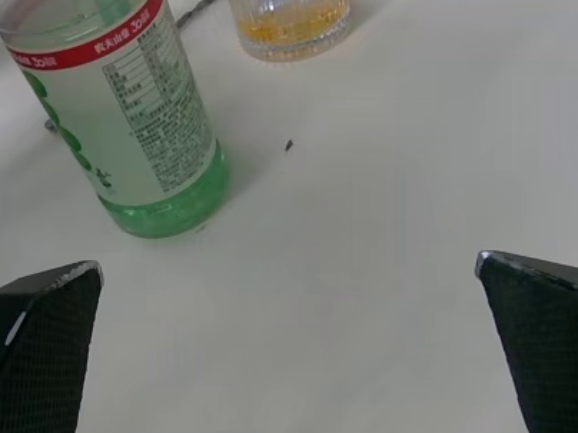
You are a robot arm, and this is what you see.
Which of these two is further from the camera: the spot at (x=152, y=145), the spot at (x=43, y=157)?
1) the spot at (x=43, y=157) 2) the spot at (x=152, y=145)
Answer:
1
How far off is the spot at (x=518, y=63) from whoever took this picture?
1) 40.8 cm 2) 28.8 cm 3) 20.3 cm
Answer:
2
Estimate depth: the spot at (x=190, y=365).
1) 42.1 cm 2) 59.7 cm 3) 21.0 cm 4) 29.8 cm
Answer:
3
